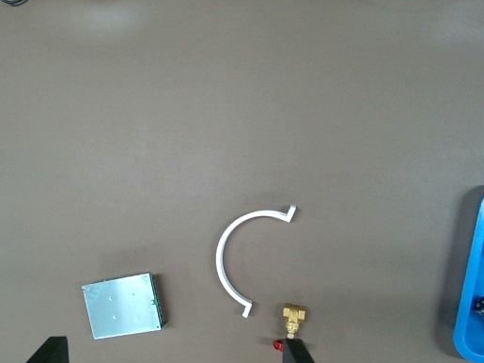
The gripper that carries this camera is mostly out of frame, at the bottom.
Which direction, up or down in its own view, must the hand go to point right at the curved white plastic strip?
(1) up
(2) down
Answer:
(1)
Should the hand be moved left or right to match up with the curved white plastic strip?
(1) left
(2) right
Answer:
(2)
What forward advance puts the fingertips level with the curved white plastic strip?
(1) 418 mm
(2) 50 mm
(3) 101 mm
(4) 205 mm
Answer:
(1)
